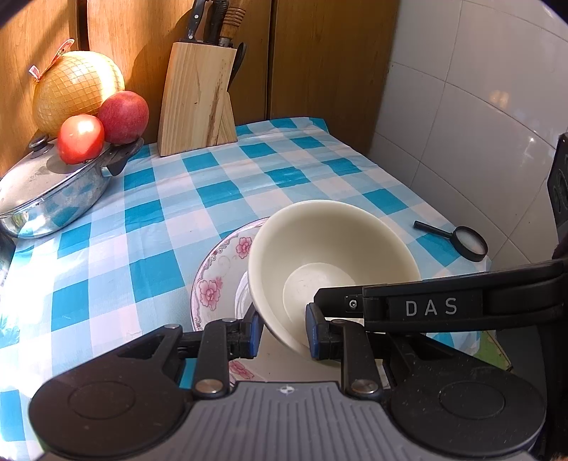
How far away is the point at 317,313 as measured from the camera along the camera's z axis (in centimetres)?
12.7

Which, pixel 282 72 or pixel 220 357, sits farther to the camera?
pixel 282 72

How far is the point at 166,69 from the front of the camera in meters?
0.384

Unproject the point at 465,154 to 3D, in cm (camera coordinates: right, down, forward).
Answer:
(43.5, -22.3, 50.5)

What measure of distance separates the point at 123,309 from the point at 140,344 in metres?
0.179

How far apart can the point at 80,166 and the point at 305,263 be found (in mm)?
308

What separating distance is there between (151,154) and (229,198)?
23.7 centimetres

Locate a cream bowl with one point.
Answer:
[320, 241]

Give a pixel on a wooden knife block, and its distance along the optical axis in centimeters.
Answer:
(195, 99), 39.6 centimeters

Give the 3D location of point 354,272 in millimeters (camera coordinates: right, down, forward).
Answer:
(49, 19, 189)

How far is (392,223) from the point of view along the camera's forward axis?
1.122ft

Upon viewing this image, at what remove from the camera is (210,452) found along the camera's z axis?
3.8 centimetres

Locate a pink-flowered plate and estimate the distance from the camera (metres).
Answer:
(220, 270), 0.211 metres

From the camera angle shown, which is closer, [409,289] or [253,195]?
[409,289]

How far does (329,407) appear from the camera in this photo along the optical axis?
0.173 ft

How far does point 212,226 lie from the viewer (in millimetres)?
310

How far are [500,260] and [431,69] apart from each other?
51.0 centimetres

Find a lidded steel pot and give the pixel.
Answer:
(53,192)

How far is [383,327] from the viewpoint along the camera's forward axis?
9.3 cm

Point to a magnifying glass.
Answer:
(469, 243)

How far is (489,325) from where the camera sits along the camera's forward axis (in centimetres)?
6.3

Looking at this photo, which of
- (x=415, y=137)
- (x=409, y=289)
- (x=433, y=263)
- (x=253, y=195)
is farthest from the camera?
(x=415, y=137)
